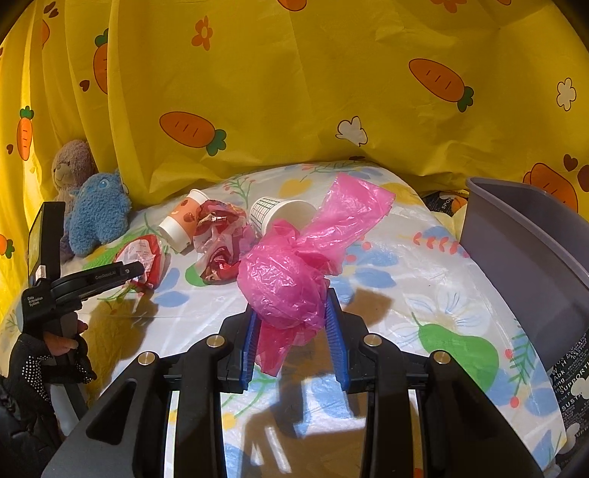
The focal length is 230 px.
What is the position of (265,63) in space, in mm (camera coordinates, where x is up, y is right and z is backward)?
(295, -48, -310)

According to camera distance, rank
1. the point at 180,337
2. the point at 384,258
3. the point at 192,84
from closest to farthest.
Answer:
the point at 180,337 → the point at 384,258 → the point at 192,84

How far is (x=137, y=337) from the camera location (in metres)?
0.20

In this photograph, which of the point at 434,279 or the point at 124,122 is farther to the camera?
the point at 124,122

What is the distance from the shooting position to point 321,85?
32.2 cm

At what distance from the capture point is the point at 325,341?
17.8cm

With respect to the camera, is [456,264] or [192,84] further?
[192,84]

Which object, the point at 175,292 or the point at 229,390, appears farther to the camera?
the point at 175,292

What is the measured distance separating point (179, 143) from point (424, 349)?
1.868ft

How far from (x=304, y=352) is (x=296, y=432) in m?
0.07

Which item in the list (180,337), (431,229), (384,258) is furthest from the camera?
(431,229)

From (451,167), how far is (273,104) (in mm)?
410

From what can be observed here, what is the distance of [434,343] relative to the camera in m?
0.15

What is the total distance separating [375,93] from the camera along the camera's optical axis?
37.1 centimetres

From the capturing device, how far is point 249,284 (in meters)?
0.10

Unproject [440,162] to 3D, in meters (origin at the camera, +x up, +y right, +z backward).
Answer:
(0.172, 0.330, -0.433)

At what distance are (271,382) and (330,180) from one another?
32.2 cm

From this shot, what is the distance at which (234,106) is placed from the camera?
0.40m

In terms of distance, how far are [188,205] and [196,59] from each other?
1.102 feet

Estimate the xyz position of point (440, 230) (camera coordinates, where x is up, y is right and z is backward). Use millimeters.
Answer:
(12, 191, -263)

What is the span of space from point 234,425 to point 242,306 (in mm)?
119

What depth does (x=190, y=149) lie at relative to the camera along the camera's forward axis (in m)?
0.48

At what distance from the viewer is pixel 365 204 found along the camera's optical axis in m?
0.12
